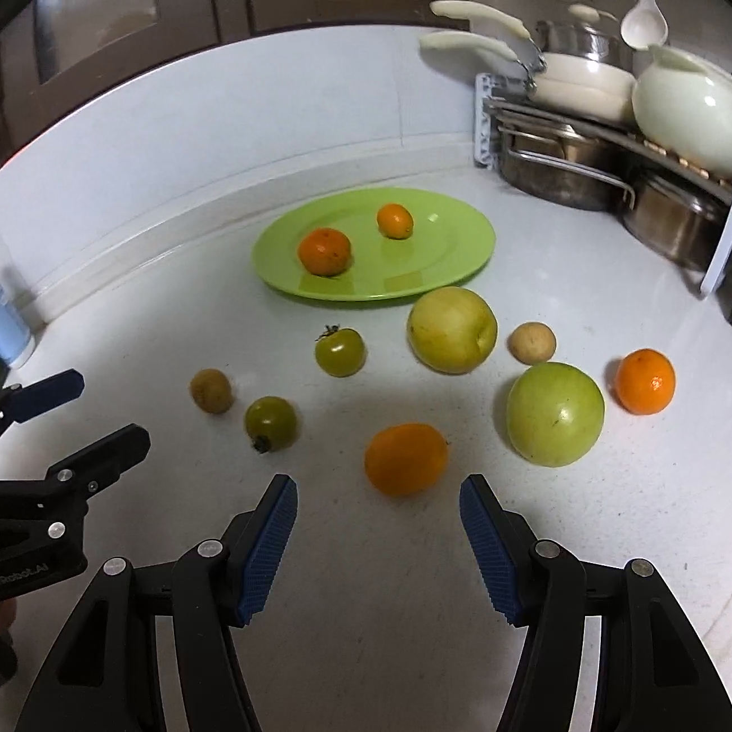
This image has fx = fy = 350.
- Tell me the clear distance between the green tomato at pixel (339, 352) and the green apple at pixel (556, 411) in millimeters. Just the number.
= 85
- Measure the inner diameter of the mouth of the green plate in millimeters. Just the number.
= 199
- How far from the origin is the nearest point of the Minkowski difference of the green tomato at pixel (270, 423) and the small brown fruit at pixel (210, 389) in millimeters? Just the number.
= 30
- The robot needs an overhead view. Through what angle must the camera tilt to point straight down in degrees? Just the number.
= 42
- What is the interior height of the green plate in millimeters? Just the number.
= 15
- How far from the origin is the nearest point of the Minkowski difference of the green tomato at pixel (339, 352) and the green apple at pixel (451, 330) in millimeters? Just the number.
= 26
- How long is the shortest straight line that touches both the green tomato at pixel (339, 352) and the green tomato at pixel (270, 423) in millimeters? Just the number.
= 35
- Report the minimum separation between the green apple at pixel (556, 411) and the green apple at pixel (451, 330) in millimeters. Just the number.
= 32
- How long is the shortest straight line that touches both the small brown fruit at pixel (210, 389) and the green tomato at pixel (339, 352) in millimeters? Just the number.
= 55
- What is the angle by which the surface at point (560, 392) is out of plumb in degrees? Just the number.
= 71
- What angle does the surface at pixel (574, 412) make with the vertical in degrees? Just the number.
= 60
